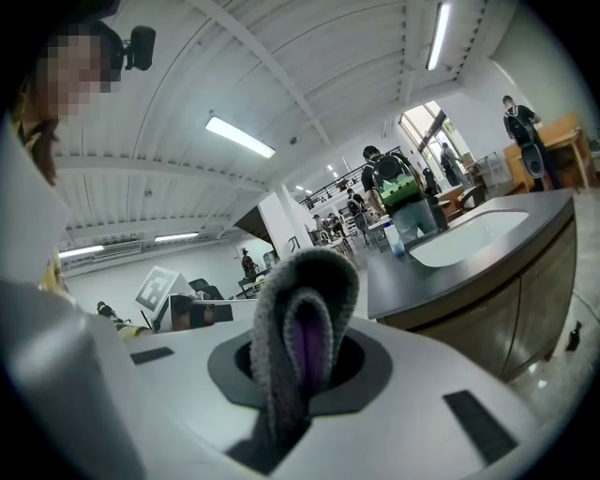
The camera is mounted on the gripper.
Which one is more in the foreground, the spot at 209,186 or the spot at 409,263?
the spot at 409,263
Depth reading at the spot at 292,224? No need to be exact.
around 332 centimeters
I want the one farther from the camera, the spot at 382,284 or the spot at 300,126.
the spot at 300,126
